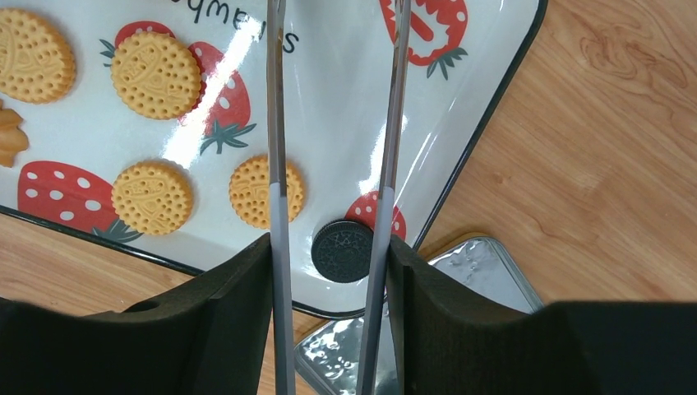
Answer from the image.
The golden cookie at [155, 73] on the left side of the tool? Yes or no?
yes
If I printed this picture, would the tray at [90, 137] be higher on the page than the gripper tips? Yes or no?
yes
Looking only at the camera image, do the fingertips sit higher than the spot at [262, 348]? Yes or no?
yes
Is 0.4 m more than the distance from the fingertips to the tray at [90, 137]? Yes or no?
yes
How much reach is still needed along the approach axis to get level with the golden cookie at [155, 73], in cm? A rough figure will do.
10 cm
